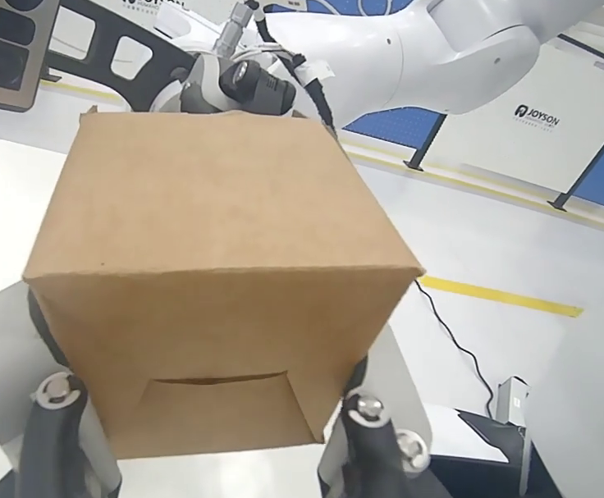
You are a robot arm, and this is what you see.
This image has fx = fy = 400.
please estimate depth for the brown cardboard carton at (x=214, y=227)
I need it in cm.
Approx. 8.5 centimeters.

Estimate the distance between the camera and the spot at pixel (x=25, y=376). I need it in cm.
Approx. 7.7 centimeters.

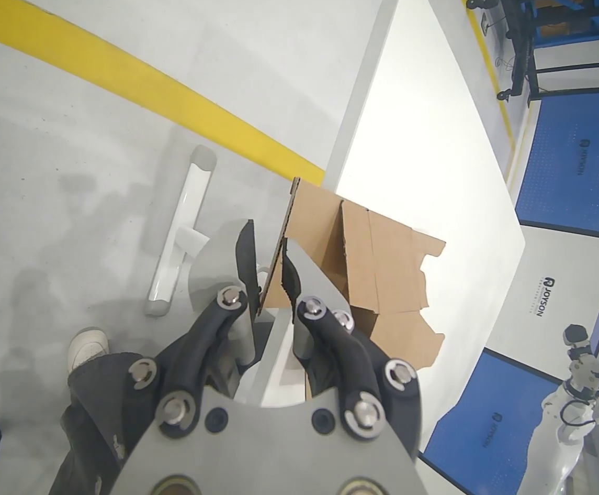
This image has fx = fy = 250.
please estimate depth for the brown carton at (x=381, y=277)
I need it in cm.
Approx. 19.1 centimeters.

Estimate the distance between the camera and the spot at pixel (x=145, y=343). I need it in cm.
Approx. 69.7 centimeters.

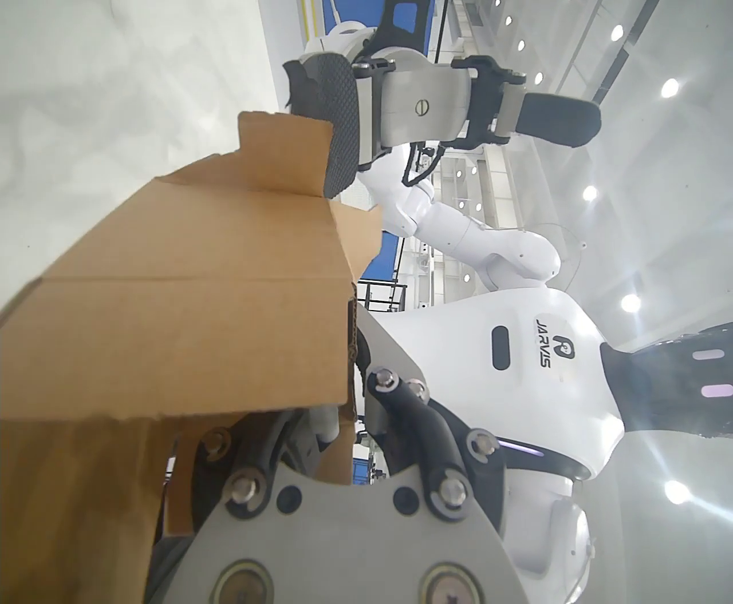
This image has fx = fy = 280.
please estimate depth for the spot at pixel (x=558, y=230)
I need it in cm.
Approx. 437.8 centimeters.

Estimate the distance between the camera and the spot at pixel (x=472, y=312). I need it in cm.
Approx. 45.8 centimeters.

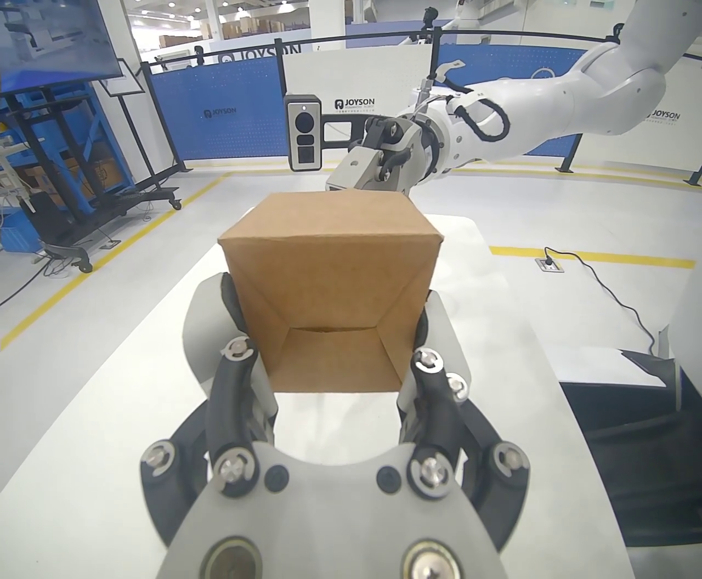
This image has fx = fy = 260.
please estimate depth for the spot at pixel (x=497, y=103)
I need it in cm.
Approx. 24.4 centimeters.

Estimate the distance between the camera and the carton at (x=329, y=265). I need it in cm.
Approx. 9.4 centimeters.

